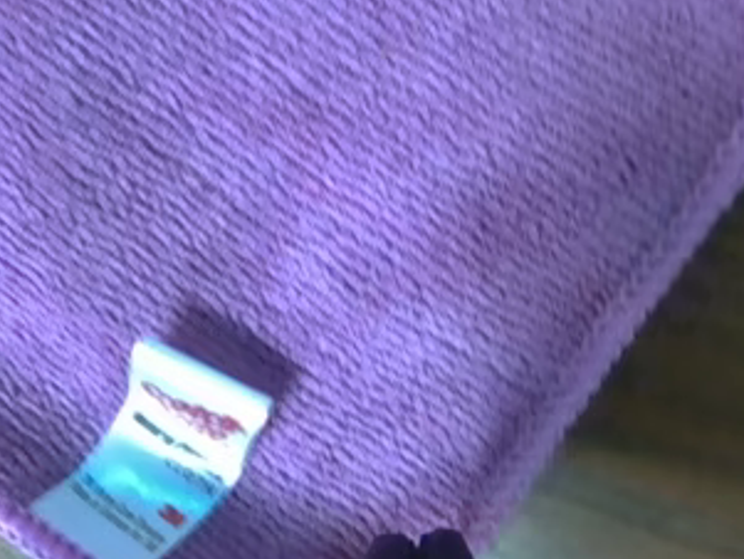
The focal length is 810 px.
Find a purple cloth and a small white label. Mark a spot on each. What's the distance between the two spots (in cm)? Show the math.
Purple cloth: pixel (317, 119), depth ≈ 11.0 cm
Small white label: pixel (159, 471), depth ≈ 12.2 cm
Gap in the image plane ≈ 5.7 cm
Depth gap = 12.2 − 11.0 = 1.2 cm
Distance = √(gap in the image plane² + depth gap²) = √(5.7² + 1.2²) = 5.8 cm
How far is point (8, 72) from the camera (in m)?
0.117
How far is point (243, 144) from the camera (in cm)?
11.2
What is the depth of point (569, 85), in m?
0.104
